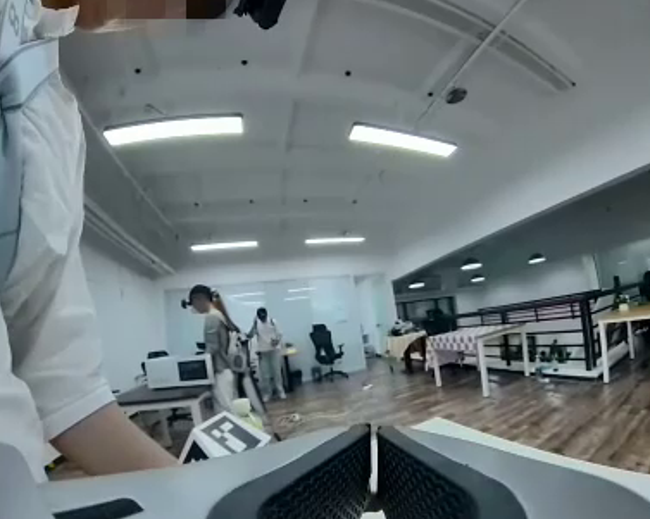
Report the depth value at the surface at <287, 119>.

3.10 m

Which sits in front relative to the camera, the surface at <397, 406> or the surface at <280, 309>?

the surface at <397, 406>

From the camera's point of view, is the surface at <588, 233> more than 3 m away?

yes

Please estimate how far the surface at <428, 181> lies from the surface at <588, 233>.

3.97 m

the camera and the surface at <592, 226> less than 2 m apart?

no

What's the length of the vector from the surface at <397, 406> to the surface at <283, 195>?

3.87 m

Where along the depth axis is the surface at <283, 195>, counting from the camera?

4.75 m

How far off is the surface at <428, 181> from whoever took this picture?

4.49 m

